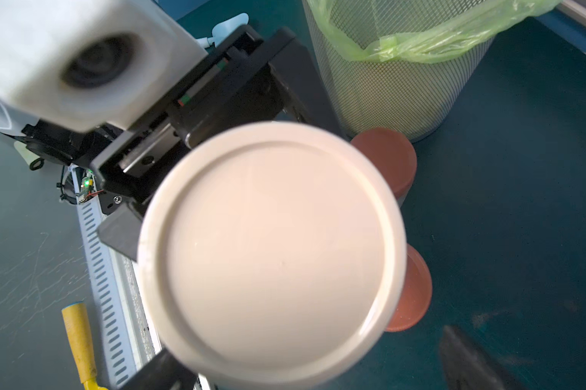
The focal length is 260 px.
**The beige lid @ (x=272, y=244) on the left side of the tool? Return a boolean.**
True

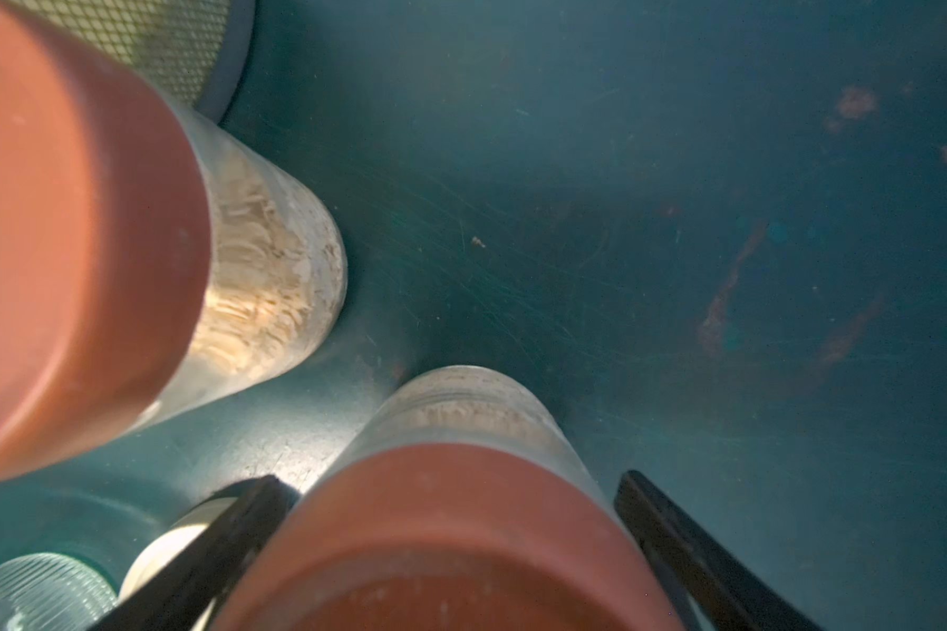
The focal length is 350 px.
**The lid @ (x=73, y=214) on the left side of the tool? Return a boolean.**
True

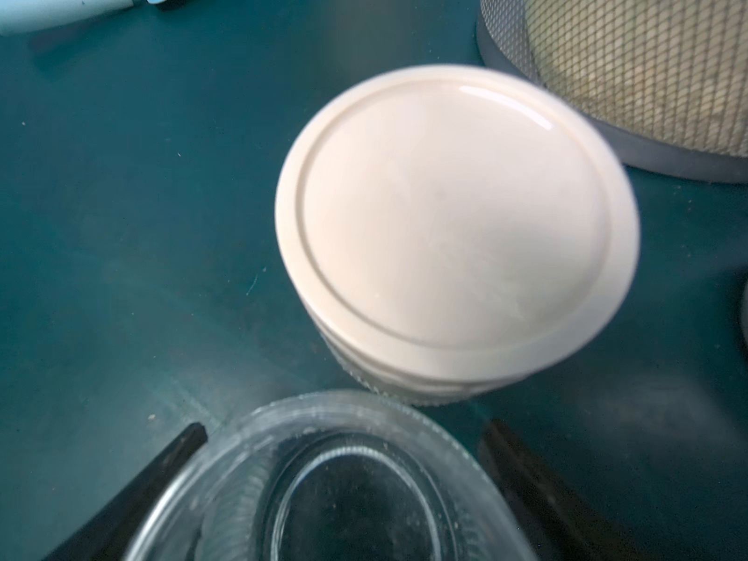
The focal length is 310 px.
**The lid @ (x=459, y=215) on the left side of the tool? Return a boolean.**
False

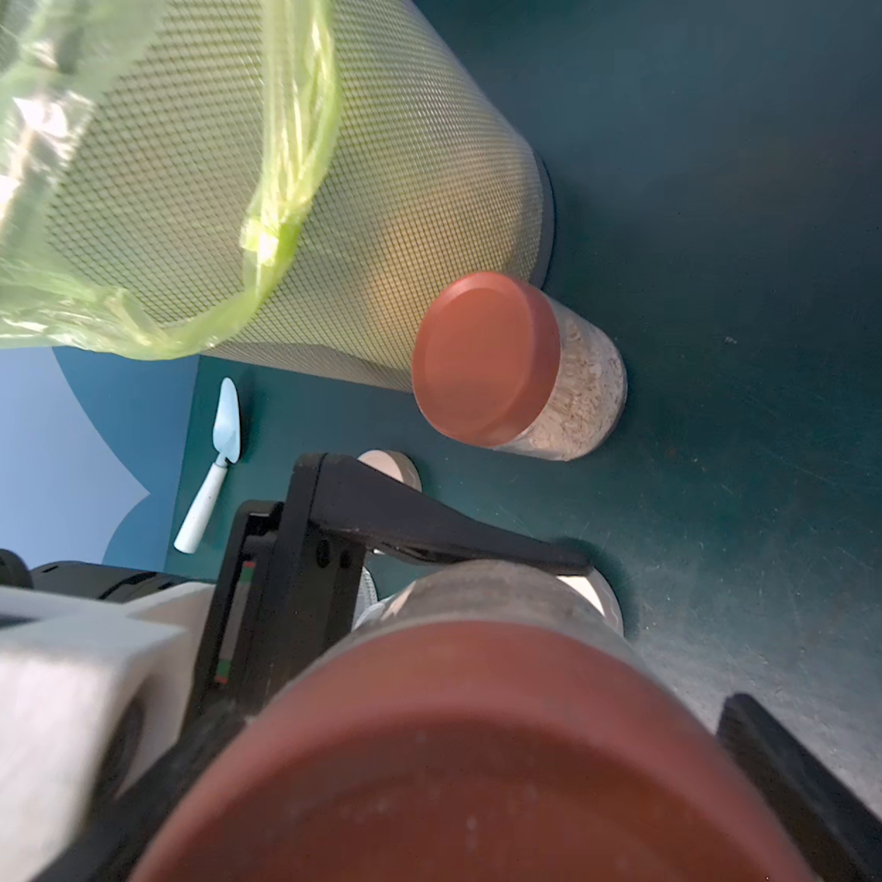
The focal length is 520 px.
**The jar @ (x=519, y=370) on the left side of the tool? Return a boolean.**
False

